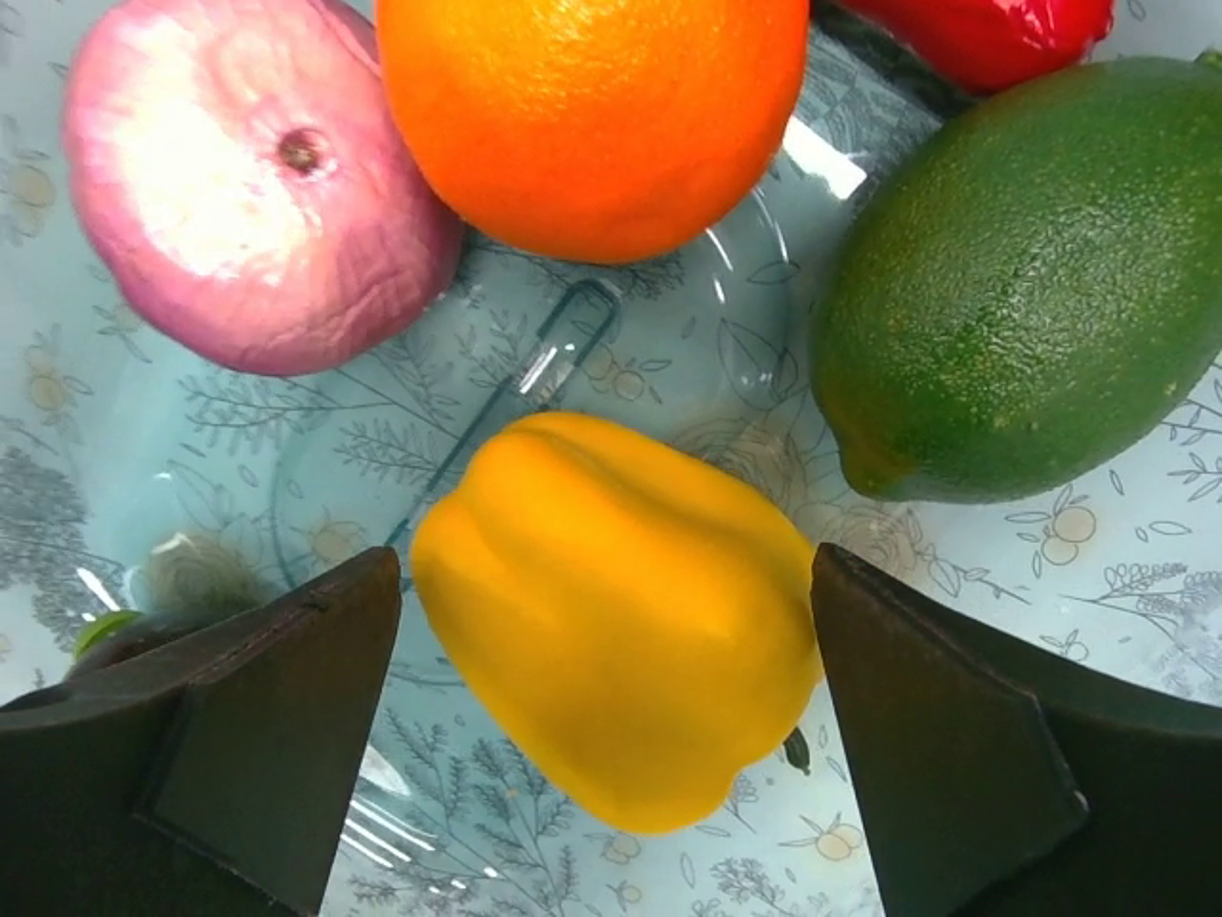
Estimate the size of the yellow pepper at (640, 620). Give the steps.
Actual size: about 8.3 cm
Edges: (477, 452), (768, 752)
Apparent size = sqrt((768 - 477)^2 + (752 - 452)^2) = 418 px
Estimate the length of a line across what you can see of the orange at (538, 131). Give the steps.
Actual size: about 6.3 cm
Edges: (401, 131), (783, 131)
Apparent size = 783 - 401 = 382 px
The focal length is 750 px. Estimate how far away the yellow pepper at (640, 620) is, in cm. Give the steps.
Distance from the camera = focal length * actual size / apparent size = 750 * 8.3 / 418 = 14.9 cm
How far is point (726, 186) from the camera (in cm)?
12.6
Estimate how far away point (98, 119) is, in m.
0.13
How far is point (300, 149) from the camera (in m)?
0.14
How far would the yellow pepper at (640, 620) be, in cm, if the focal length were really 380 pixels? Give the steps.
Distance from the camera = focal length * actual size / apparent size = 380 * 8.3 / 418 = 7.5 cm
